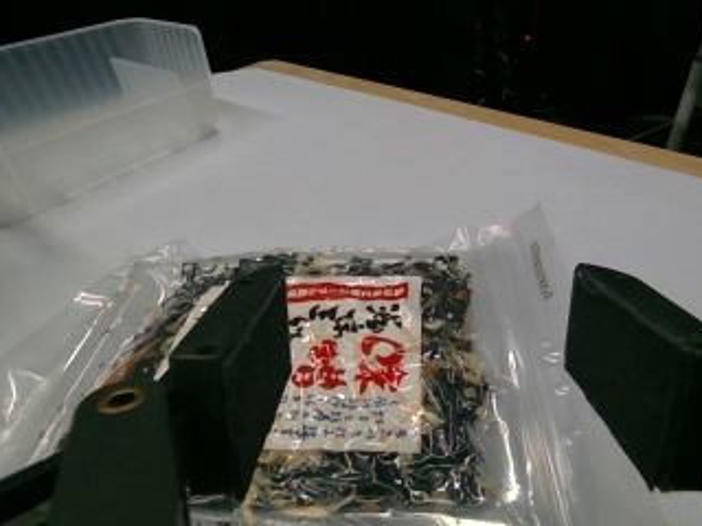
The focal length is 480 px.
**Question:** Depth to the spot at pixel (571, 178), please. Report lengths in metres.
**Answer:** roughly 0.343 metres

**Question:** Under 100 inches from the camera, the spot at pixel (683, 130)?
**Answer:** yes

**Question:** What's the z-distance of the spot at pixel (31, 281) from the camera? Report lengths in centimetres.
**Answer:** roughly 32.0 centimetres

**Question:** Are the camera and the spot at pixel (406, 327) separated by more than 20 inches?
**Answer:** no

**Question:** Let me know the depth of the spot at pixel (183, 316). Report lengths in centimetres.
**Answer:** roughly 25.1 centimetres

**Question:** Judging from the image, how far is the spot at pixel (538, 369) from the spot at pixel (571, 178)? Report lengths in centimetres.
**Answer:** roughly 19.2 centimetres

